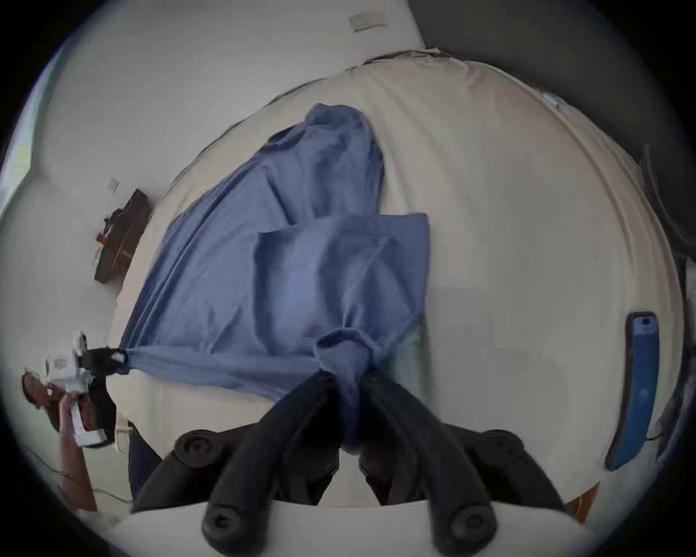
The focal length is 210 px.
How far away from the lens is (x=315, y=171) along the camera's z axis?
24.7 cm

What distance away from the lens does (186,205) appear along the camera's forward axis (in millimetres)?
521

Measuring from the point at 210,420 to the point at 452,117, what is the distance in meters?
0.56

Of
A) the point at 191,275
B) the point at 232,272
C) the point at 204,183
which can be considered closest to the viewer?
the point at 232,272

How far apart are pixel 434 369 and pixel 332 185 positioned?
0.739 feet

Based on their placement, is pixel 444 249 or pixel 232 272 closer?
pixel 444 249

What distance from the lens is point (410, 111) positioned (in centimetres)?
28.3

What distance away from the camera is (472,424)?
0.355ft

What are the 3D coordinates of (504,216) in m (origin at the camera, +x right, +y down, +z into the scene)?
(0.149, -0.060, 0.154)

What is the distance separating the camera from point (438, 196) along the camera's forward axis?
0.19 m

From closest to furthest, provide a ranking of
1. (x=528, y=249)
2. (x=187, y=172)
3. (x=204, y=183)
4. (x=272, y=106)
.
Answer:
1. (x=528, y=249)
2. (x=204, y=183)
3. (x=272, y=106)
4. (x=187, y=172)

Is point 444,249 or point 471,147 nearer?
point 444,249

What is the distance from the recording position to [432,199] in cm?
19.0

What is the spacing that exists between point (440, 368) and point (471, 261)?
90 millimetres

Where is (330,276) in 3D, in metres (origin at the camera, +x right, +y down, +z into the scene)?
(-0.014, -0.002, 0.167)

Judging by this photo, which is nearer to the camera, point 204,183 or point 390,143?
point 390,143

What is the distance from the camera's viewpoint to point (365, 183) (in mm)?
225

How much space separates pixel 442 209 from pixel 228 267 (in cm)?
27.3

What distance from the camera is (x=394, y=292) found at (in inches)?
5.94

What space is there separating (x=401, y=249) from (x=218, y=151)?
3.394ft

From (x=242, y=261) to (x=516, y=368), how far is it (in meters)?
0.30

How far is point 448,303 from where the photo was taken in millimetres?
148

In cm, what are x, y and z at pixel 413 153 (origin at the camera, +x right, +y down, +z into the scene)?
(8.6, -16.4, 22.9)
